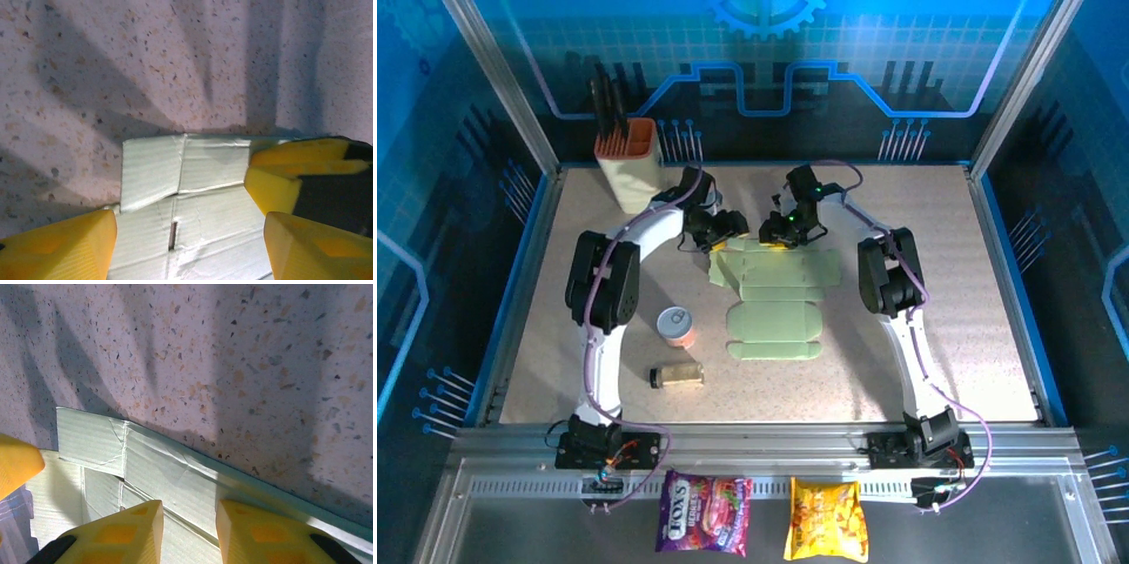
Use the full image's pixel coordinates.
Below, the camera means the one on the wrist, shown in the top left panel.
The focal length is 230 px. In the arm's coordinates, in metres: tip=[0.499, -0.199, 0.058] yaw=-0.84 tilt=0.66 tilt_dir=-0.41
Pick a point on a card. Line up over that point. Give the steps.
Card: pixel (186, 198)
Going straight down, the gripper lands at: (149, 190)
Gap right in the picture ≈ 0.025 m
Gap up in the picture ≈ -0.012 m
Picture right, in the arm's axes = (cos(yaw), sin(yaw)) = (cos(-0.84), sin(-0.84)) = (0.667, -0.745)
Picture up, in the arm's axes = (-sin(yaw), cos(yaw)) = (0.745, 0.667)
Move = gap right * picture right + gap up * picture up = 0.025 * (0.667, -0.745) + (-0.012) * (0.745, 0.667) = (0.008, -0.027) m
Goal = tip + move = (0.499, -0.199) + (0.008, -0.027) = (0.507, -0.226) m
Length of the move = sqrt(0.008^2 + (-0.027)^2) = 0.028 m
Lined up before moving (within 0.02 m)? 0.028 >= 0.02, so no
